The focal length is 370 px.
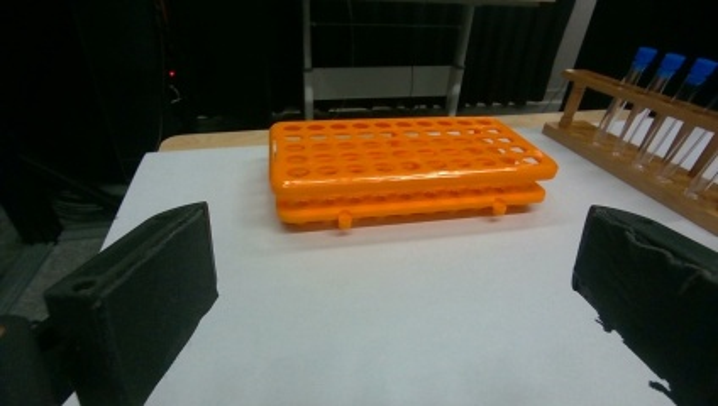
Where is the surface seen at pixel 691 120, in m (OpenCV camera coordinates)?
(0.303, -0.076, 0.333)

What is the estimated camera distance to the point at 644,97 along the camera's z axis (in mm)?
374

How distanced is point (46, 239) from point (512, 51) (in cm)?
259.4

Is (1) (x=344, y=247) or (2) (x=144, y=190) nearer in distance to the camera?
(1) (x=344, y=247)

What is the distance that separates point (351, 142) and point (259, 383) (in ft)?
0.70

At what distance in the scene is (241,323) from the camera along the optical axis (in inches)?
8.74

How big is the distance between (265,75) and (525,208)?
4.859 feet

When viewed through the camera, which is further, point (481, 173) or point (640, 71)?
point (640, 71)

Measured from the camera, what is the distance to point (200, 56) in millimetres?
1777

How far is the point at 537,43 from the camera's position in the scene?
240.8 cm

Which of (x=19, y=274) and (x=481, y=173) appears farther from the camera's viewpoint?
(x=19, y=274)

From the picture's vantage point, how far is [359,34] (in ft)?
6.47

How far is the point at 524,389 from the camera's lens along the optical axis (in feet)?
0.64

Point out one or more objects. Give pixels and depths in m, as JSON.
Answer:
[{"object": "orange rack", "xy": [407, 178], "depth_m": 0.291}]

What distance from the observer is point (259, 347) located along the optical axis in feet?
0.68

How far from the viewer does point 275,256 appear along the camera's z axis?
275 millimetres

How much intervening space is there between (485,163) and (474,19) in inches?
88.15

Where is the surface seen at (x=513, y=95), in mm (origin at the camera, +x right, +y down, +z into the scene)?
(1086, -760, 2571)
